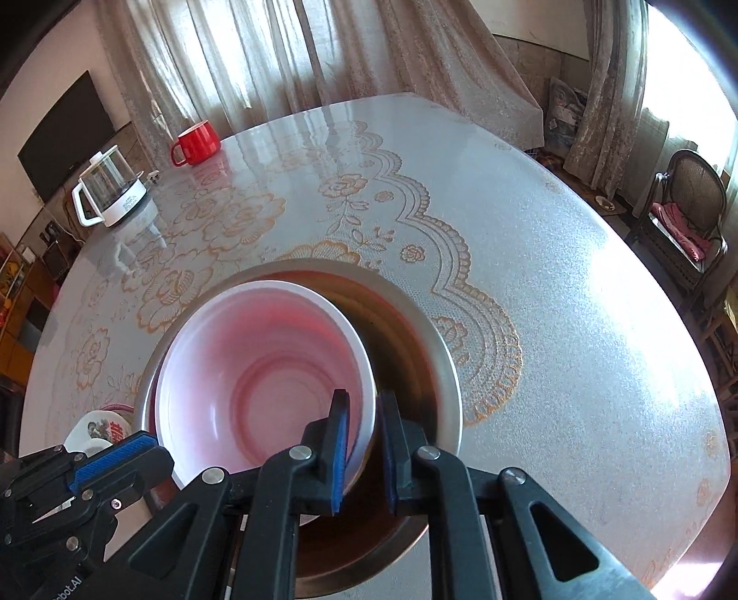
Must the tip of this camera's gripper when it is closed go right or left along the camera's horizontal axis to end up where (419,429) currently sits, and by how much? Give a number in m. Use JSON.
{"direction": "right", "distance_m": 0.018}

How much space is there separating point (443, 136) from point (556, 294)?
320 mm

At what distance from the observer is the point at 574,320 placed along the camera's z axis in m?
0.17

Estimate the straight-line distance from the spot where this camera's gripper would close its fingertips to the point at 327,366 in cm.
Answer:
3.2

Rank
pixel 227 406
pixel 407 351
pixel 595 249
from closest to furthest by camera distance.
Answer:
pixel 407 351, pixel 227 406, pixel 595 249

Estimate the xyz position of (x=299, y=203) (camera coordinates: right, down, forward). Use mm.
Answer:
(-72, -135, 296)

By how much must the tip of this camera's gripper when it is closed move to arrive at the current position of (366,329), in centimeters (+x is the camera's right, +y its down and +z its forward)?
(0.1, -3.3, 1.1)

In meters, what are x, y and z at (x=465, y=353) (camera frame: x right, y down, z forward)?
(0.066, 0.020, 0.173)

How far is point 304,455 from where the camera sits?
0.07 metres

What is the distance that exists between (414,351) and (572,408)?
0.393ft

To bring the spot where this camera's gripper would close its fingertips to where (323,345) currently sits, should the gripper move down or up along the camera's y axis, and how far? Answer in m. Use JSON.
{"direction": "up", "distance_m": 0.025}

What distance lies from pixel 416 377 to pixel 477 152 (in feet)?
1.17

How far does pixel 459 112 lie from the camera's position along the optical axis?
114.9 centimetres

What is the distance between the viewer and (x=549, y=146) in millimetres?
1554

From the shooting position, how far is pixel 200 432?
0.434 feet

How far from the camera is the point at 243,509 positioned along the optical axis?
63 mm

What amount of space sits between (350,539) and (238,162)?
1.819 ft

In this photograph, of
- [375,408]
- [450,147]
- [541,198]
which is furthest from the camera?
[450,147]

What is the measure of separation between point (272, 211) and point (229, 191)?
0.431 ft

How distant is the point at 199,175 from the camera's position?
0.44 meters

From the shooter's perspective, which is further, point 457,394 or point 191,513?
point 457,394

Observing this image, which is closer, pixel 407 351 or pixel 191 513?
pixel 191 513

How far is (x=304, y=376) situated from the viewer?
160mm

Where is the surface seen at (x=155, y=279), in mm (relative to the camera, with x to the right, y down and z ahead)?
(-252, -52, 276)

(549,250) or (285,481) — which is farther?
(549,250)

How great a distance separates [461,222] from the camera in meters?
0.24

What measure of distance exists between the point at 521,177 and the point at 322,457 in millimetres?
364
